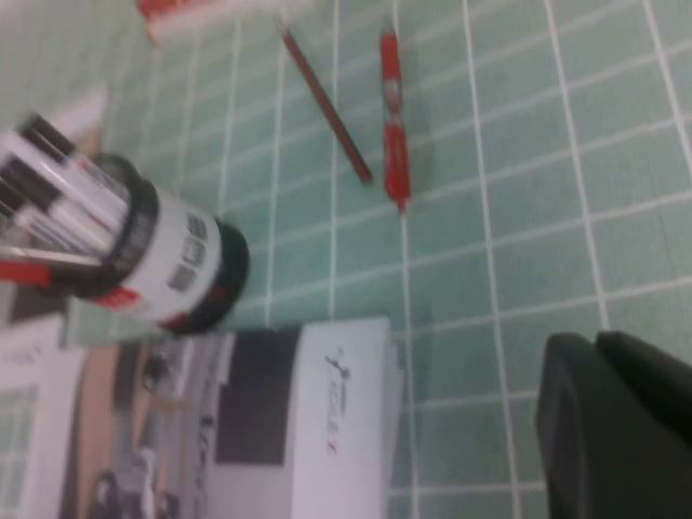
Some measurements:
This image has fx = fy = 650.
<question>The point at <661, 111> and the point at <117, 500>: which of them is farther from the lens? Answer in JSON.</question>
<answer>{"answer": "point at <117, 500>"}</answer>
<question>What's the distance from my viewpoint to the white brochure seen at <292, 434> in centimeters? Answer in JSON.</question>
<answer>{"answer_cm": 33.5}</answer>
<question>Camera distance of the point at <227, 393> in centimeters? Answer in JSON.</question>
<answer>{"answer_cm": 37.0}</answer>
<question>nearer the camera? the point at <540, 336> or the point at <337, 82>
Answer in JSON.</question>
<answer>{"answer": "point at <540, 336>"}</answer>
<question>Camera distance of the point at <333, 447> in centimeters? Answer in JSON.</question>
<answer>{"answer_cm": 31.9}</answer>
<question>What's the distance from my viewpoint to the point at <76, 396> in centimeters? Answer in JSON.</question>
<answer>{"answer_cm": 45.3}</answer>
